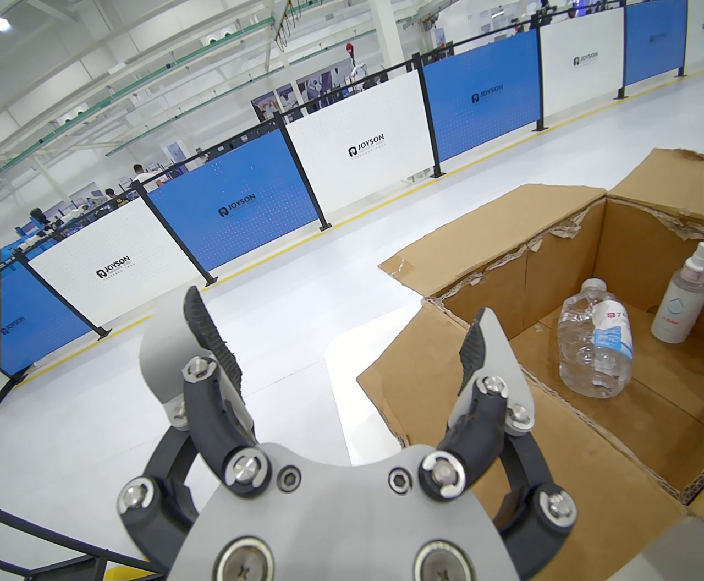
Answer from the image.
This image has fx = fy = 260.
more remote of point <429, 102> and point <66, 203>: point <66, 203>
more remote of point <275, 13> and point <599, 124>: point <275, 13>
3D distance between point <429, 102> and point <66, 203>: 1023 cm
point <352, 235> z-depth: 250 cm
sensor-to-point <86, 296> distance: 270 cm
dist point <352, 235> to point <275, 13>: 692 cm
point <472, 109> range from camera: 268 cm
